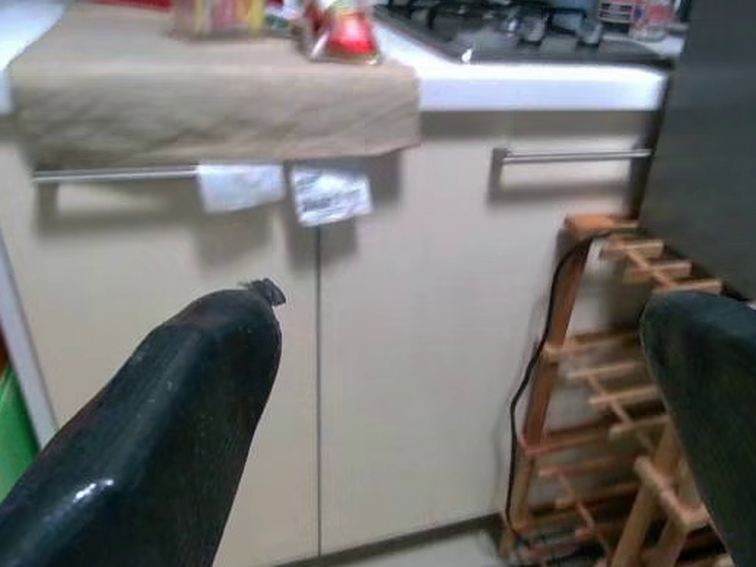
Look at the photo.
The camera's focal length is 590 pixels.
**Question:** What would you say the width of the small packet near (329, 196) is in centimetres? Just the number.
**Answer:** 5.3

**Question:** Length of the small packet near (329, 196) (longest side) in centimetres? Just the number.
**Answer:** 7.5

